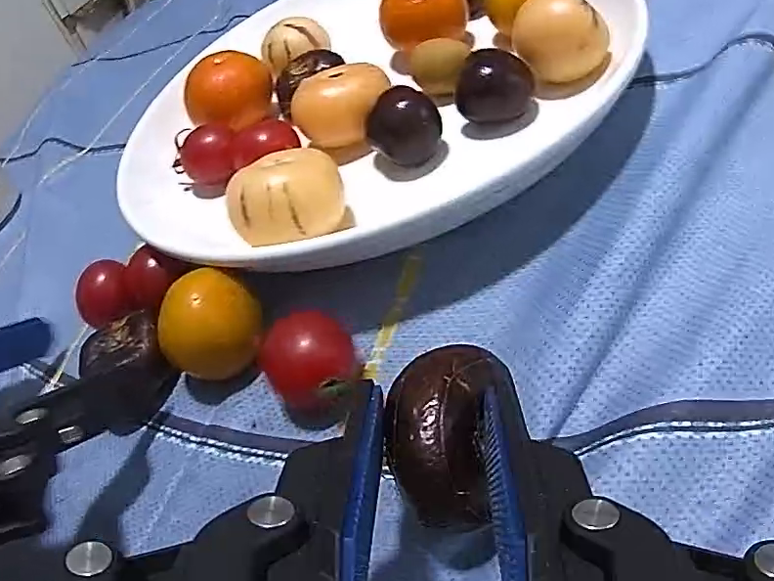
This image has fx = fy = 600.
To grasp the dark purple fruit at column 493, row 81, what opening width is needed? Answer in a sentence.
The physical width of the dark purple fruit at column 493, row 81 comes out to 3.0 cm.

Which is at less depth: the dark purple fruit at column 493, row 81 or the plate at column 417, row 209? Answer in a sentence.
Between the dark purple fruit at column 493, row 81 and the plate at column 417, row 209, the one more in the foreground is the plate.

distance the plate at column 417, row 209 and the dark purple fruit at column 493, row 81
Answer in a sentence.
The vector from the plate at column 417, row 209 to the dark purple fruit at column 493, row 81 has a length of 8.0 cm.

